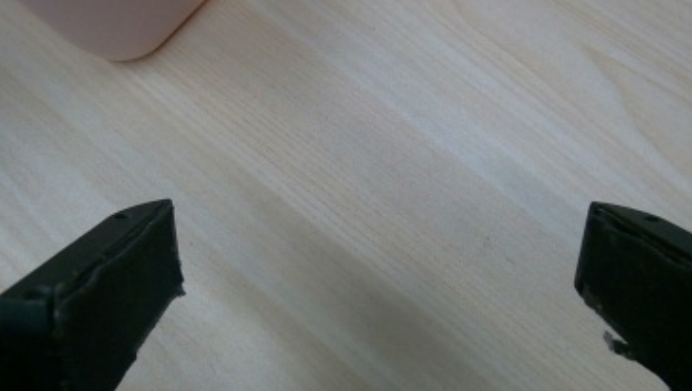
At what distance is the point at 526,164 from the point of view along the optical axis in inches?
5.93

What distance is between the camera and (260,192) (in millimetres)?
148

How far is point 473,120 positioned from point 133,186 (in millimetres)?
127

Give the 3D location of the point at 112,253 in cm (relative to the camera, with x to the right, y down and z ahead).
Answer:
(-3.9, 1.0, 6.8)

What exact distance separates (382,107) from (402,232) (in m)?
0.047

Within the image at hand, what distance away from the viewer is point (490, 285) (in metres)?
0.142

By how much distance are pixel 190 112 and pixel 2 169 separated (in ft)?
0.234

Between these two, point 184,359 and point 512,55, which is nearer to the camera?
point 184,359

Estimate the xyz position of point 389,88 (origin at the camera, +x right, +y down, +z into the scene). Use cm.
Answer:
(1.7, -4.1, 15.6)

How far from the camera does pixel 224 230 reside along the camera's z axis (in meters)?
0.145

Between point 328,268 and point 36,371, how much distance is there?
9.4 cm

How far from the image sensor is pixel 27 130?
151 mm

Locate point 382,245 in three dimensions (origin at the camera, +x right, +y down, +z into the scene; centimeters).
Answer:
(1.3, 1.7, 14.4)

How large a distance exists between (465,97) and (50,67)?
0.527ft

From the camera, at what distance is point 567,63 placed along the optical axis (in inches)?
6.24

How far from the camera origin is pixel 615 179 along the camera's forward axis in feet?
0.491

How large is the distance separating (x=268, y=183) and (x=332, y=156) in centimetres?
2.5

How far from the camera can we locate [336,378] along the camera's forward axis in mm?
136

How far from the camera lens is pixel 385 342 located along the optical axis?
138mm

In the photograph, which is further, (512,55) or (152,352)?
(512,55)
